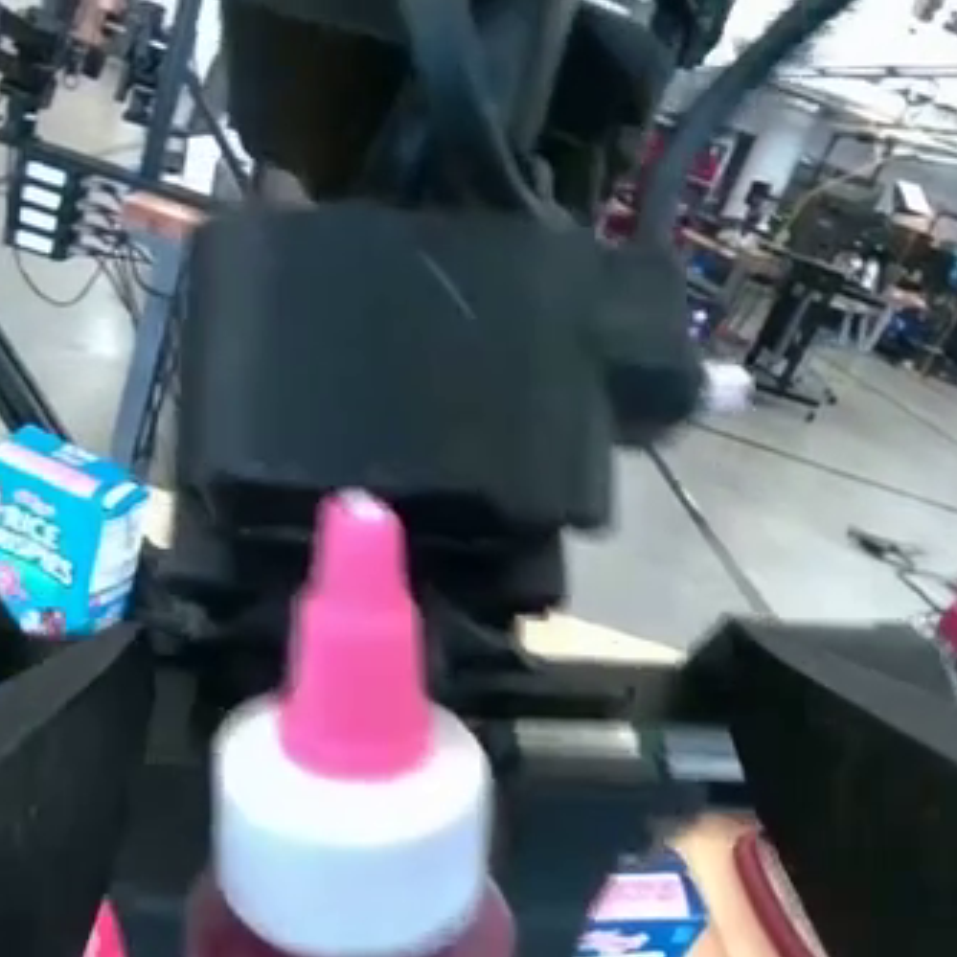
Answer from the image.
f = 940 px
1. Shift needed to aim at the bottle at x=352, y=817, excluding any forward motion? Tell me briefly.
About 1.1 centimeters left and 0.2 centimeters down.
